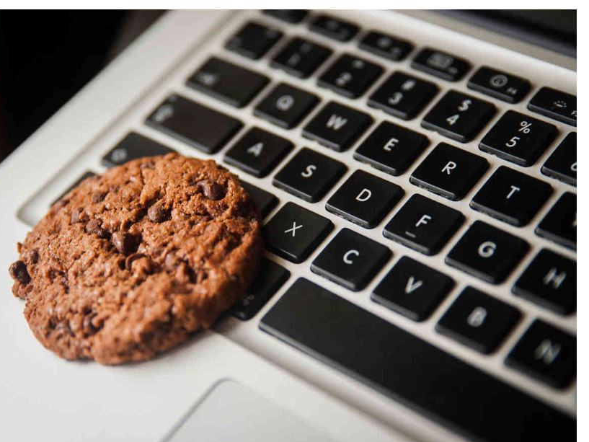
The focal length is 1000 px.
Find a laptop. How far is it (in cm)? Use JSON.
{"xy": [347, 235], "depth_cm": 28.0}
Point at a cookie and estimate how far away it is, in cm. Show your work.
Pixel: (139, 259)
Edge pixels: (27, 316), (251, 203)
Span in the image = √((251 - 27)² + (316 - 203)²) = 251 px
Actual span ≈ 7.0 cm
Distance = focal length × actual span / span in the image = 1000 × 7.0 / 251 = 27.9 cm
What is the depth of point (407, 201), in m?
0.284
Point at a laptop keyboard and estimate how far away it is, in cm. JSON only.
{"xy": [397, 212], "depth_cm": 28.2}
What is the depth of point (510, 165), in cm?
28.7
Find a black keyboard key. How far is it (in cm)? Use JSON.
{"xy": [413, 371], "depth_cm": 25.6}
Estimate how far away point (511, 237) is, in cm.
27.0
